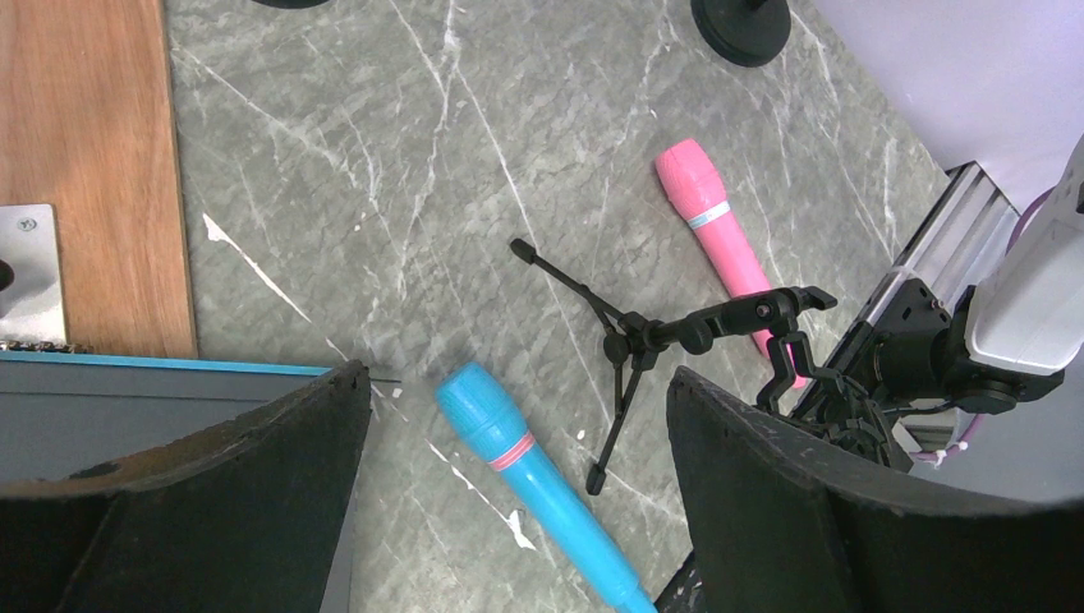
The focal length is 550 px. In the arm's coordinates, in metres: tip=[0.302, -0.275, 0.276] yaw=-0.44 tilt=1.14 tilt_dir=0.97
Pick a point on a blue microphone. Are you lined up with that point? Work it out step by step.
Blue microphone: at (480, 408)
Spot straight below the gripper: (413, 413)
Error right in the picture ~ 0.039 m
Error up in the picture ~ 0.003 m
Picture right, in the arm's axes = (cos(yaw), sin(yaw)) = (cos(-0.44), sin(-0.44)) = (0.905, -0.426)
Picture up, in the arm's axes = (-sin(yaw), cos(yaw)) = (0.426, 0.905)
Move = error right * picture right + error up * picture up = 0.039 * (0.905, -0.426) + 0.003 * (0.426, 0.905) = (0.037, -0.014) m
New position = tip + move = (0.302, -0.275) + (0.037, -0.014) = (0.339, -0.289) m
Distance to move = sqrt(0.037**2 + (-0.014)**2) = 0.040 m
Lined up (within 0.02 m)? 0.040 >= 0.02, so no
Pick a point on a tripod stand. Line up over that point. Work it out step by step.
Tripod stand: at (638, 339)
Spot straight below the gripper: (413, 413)
Error right in the picture ~ 0.144 m
Error up in the picture ~ 0.053 m
Picture right, in the arm's axes = (cos(yaw), sin(yaw)) = (cos(-0.44), sin(-0.44)) = (0.905, -0.426)
Picture up, in the arm's axes = (-sin(yaw), cos(yaw)) = (0.426, 0.905)
Move = error right * picture right + error up * picture up = 0.144 * (0.905, -0.426) + 0.053 * (0.426, 0.905) = (0.153, -0.013) m
New position = tip + move = (0.302, -0.275) + (0.153, -0.013) = (0.455, -0.288) m
Distance to move = sqrt(0.153**2 + (-0.013)**2) = 0.154 m
Lined up before the move (within 0.02 m)? 0.154 >= 0.02, so no
